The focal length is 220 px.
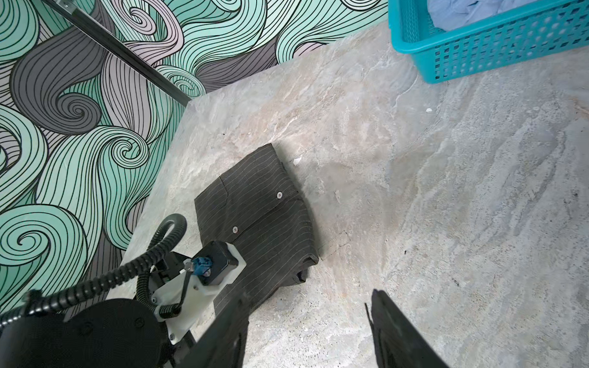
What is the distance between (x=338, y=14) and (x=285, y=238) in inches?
19.20

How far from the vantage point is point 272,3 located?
1.673 feet

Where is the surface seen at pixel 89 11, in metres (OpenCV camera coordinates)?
(-0.577, -0.458, 0.642)

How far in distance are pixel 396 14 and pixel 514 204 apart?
0.922 feet

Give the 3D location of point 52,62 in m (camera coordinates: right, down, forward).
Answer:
(-0.635, -0.302, 0.609)

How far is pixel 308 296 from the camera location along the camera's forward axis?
0.331 metres

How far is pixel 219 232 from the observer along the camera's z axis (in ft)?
1.429

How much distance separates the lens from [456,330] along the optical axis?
0.229m

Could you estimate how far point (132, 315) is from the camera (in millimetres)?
158

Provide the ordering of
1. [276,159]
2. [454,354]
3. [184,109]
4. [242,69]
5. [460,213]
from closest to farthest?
[454,354]
[460,213]
[276,159]
[242,69]
[184,109]

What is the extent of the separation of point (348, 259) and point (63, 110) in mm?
820

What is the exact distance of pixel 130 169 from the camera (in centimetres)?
74.3

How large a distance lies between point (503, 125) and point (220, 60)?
0.717m

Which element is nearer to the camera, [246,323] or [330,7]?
[246,323]

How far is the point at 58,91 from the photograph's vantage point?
24.32 inches

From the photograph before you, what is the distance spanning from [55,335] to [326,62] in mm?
557

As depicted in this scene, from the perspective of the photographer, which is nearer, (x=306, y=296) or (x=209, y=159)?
(x=306, y=296)

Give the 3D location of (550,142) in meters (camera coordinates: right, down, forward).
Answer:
(0.306, -0.046, 0.238)

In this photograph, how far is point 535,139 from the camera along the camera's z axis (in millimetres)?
247

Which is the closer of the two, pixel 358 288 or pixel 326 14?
pixel 358 288

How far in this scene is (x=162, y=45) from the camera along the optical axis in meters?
0.690

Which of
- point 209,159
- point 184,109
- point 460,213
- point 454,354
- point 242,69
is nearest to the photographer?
point 454,354

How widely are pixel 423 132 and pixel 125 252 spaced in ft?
2.878
